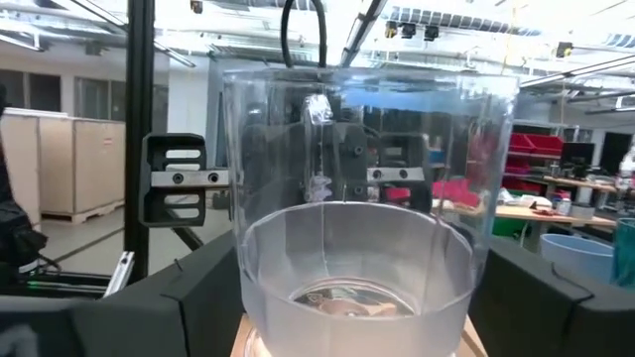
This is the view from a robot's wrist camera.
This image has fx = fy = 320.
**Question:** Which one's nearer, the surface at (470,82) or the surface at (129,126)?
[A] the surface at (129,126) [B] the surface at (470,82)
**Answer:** [B]

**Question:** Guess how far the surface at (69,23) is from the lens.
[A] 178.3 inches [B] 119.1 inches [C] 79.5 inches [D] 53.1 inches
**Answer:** [A]

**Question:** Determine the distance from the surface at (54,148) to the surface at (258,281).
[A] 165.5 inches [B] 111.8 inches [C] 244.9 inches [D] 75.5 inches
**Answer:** [A]

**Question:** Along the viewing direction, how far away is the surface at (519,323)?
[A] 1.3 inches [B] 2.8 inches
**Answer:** [B]

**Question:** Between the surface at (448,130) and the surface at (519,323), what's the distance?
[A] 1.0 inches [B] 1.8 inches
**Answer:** [B]

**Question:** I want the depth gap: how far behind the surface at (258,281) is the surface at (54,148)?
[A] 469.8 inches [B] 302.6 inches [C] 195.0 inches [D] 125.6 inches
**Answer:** [D]

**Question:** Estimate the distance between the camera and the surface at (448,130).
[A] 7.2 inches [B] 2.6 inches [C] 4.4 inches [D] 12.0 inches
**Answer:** [B]

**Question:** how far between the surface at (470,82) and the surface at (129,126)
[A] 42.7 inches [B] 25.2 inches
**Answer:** [B]

